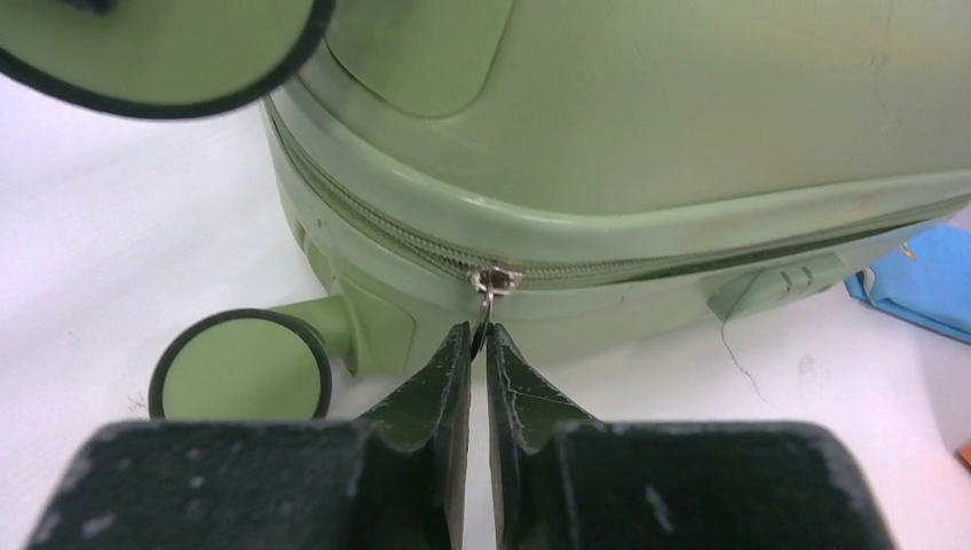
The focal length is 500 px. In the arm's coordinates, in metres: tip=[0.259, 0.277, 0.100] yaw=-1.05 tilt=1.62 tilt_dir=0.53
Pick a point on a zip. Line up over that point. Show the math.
Zip: at (440, 257)
Going straight down, the gripper lands at: (477, 332)
Gap right in the image ≈ -0.018 m
Gap up in the image ≈ 0.005 m
Image right, in the arm's axes = (cos(yaw), sin(yaw)) = (cos(-1.05), sin(-1.05)) = (0.498, -0.867)
Image up, in the arm's axes = (-sin(yaw), cos(yaw)) = (0.867, 0.498)
Move = gap right · image right + gap up · image up = -0.018 · (0.498, -0.867) + 0.005 · (0.867, 0.498) = (-0.005, 0.018) m
Goal = tip + move = (0.259, 0.277) + (-0.005, 0.018) = (0.254, 0.295) m
Distance to move = √((-0.005)² + 0.018²) = 0.019 m
Lined up before moving (within 0.02 m)? 0.019 < 0.02, so yes
